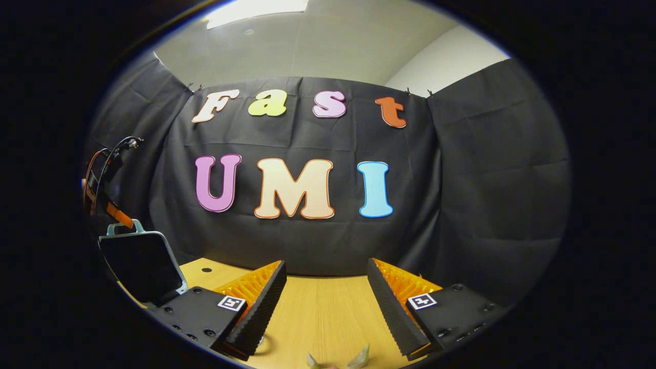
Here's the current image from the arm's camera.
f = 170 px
Ranking the spot at pixel (355,135) and the spot at pixel (308,64) by depth, the farther comes out as the spot at pixel (308,64).
Between the spot at pixel (296,230) and the spot at pixel (404,169), the one that comes first in depth is the spot at pixel (296,230).
Along the camera's viewing axis, the spot at pixel (322,75) is 196.6 centimeters out.
The photo places the spot at pixel (425,79) at a depth of 114.9 centimeters.
The spot at pixel (342,211) is at a depth of 74.6 centimeters.
distance from the spot at pixel (296,230) to the spot at pixel (355,135) is roughly 62.9 centimeters
In the real scene, the spot at pixel (322,75) and the spot at pixel (404,169) are separated by 222.4 centimeters, point to point.
